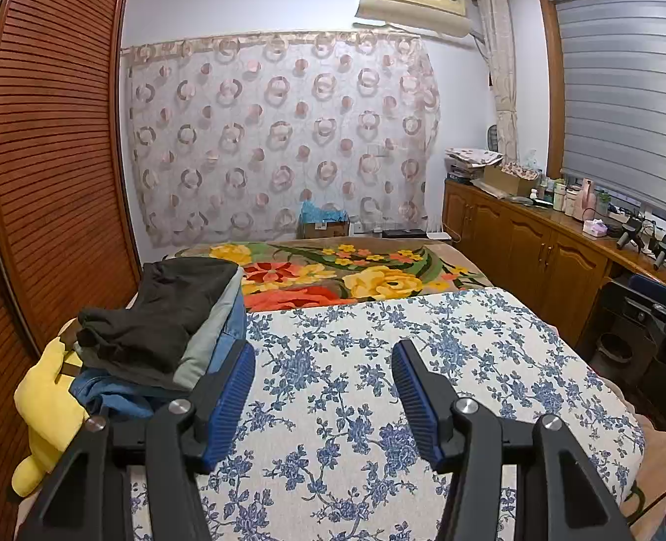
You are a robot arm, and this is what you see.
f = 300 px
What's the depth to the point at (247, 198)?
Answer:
Approximately 2.04 meters.
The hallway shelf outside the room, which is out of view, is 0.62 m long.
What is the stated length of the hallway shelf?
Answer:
0.62 m.
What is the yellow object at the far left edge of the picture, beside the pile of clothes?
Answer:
A yellow plush toy.
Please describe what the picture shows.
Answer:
The picture shows a bedroom with a large bed under floral covers, folded clothes and a yellow plush toy on the left, a wooden cabinet holding many items on the right, and two dark gripper fingers in the foreground.
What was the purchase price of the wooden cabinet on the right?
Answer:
The photo cannot show its price.
